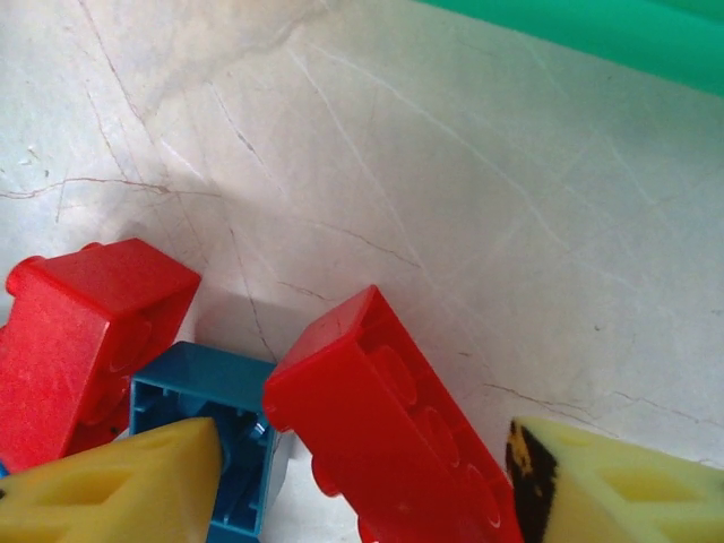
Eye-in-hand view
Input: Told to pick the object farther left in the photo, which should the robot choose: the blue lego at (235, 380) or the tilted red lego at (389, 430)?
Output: the blue lego
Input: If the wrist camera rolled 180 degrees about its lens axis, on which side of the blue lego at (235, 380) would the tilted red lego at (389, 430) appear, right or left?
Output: left
